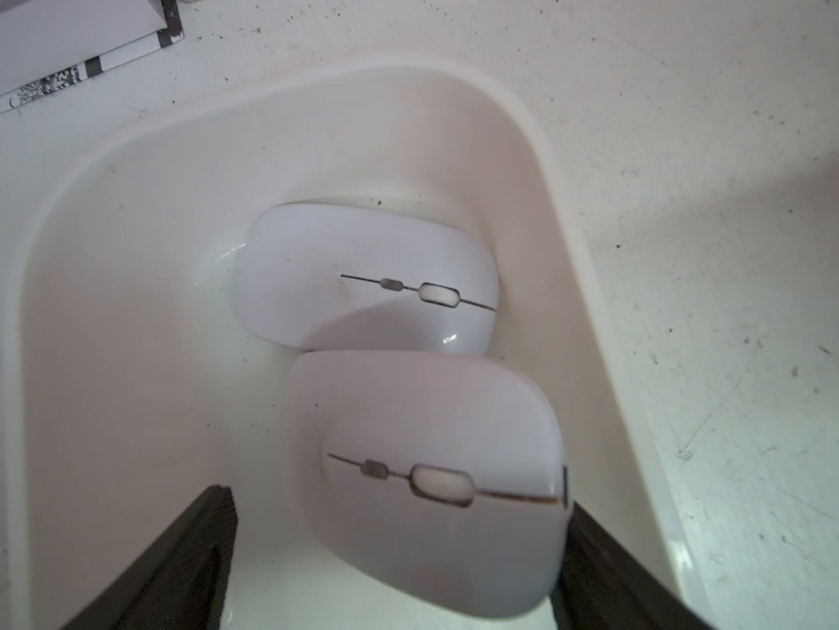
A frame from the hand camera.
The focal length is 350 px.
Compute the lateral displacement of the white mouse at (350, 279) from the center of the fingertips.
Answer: left by 1.7 centimetres
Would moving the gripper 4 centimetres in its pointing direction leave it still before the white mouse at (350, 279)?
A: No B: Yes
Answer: B
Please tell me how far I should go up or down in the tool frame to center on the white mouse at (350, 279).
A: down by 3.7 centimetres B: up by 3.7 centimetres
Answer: B
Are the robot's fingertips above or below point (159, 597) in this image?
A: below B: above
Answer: B
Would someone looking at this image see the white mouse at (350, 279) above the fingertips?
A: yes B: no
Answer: A
